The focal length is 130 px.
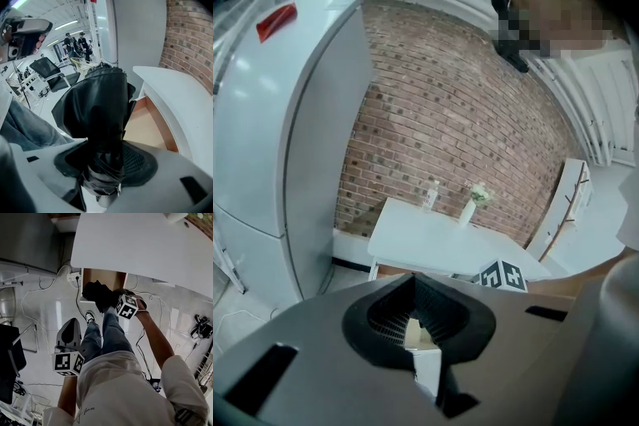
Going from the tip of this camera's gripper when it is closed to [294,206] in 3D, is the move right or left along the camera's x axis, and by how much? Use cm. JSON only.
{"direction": "left", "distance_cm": 43.9}

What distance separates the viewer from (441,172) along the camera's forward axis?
86.9cm

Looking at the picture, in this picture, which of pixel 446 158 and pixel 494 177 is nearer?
pixel 446 158

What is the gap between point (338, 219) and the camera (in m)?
0.827

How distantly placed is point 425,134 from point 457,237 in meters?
0.674

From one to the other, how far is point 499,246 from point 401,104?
3.758 feet

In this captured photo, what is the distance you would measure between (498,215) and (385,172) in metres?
1.061

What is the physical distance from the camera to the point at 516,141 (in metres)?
0.896

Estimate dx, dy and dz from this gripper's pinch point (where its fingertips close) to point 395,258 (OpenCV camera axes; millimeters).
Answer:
(-81, 80, 232)

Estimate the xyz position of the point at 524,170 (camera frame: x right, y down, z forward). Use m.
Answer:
(0.941, -0.397, 1.016)

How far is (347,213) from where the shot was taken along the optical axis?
827 mm

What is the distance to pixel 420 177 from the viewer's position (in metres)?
0.849

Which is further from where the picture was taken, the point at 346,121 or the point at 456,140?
the point at 456,140

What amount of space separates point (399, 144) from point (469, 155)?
510 millimetres

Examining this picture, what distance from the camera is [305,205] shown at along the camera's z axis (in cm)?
36.8

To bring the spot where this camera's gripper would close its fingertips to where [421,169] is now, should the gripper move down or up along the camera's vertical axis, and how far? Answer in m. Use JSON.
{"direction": "up", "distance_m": 0.351}

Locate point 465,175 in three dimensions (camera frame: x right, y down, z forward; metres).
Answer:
(0.293, -0.282, 0.913)

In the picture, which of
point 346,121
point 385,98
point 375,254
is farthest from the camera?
point 385,98

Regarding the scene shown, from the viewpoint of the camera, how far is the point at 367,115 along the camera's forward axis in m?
0.621

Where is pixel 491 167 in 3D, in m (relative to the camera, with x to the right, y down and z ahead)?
(0.529, -0.366, 0.934)

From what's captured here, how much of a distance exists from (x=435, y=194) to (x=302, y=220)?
0.715 metres

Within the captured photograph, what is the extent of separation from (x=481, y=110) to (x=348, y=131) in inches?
36.50

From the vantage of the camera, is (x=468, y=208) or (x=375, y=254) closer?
(x=375, y=254)

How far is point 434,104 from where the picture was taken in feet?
2.231

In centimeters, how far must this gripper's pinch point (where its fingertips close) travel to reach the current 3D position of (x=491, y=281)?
17.0

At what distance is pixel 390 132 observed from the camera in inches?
27.35

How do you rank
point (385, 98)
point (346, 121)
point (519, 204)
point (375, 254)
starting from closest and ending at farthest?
point (375, 254)
point (346, 121)
point (385, 98)
point (519, 204)
